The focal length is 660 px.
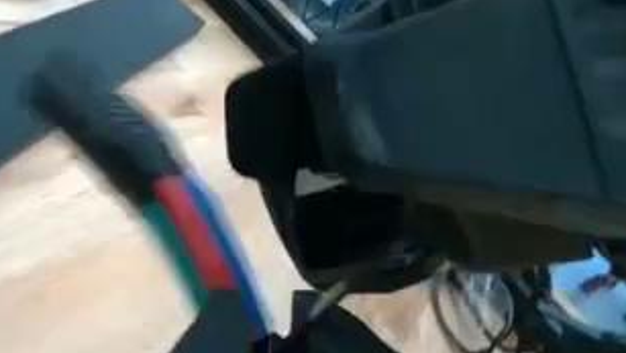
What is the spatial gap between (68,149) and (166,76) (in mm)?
132

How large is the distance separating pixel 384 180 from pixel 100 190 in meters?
0.229

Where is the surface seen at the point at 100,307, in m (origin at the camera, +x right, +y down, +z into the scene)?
(-0.079, 0.049, 0.236)

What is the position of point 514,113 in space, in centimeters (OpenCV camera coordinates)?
(2.3, -0.7, 8.1)

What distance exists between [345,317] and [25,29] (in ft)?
0.930

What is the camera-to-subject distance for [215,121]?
1.344 feet

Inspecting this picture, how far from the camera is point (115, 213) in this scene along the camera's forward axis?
11.01 inches

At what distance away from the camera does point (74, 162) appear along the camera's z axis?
282mm

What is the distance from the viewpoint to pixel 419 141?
0.076 metres

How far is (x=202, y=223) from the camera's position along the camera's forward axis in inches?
4.13

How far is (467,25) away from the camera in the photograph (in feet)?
0.266

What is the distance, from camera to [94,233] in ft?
0.857

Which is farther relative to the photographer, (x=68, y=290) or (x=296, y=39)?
(x=296, y=39)

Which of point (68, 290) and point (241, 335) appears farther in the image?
point (68, 290)

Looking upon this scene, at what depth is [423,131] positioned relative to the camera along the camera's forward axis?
0.251 ft

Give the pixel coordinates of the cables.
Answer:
[213, 249]

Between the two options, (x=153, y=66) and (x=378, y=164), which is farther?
(x=153, y=66)

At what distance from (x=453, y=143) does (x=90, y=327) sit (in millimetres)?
186
